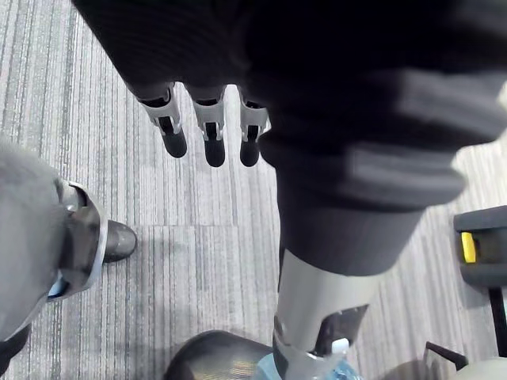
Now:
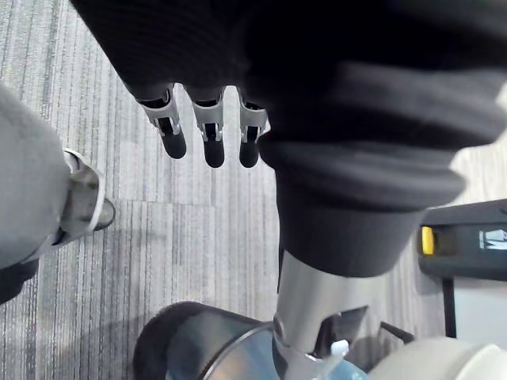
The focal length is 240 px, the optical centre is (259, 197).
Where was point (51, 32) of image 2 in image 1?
[68, 66]
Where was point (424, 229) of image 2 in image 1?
[463, 235]
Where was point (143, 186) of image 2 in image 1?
[164, 210]
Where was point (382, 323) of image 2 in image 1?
[427, 343]
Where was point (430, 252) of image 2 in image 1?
[472, 260]
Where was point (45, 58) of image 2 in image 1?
[63, 92]
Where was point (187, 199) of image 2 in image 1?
[208, 220]
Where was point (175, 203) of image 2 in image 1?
[196, 225]
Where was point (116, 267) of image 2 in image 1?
[139, 297]
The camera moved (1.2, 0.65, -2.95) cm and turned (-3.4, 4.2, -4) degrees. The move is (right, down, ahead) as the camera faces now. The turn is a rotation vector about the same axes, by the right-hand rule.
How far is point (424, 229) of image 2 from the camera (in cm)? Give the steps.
Match in image 1: (463, 235)
Lens distortion: small
With the camera's turn undone = (463, 235) rotated by (3.4, -4.2, 4) degrees = (430, 231)
Parallax in x = 430 - 424 = 6 px, too small to triangulate
Estimated depth ≈ 125.3 cm
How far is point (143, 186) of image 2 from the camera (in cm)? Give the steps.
Match in image 1: (164, 210)
Lens distortion: small
With the camera's turn undone = (164, 210) rotated by (3.4, -4.2, 4) degrees = (143, 188)
Parallax in y = 188 - 186 = 2 px, too small to triangulate
Estimated depth ≈ 50.1 cm
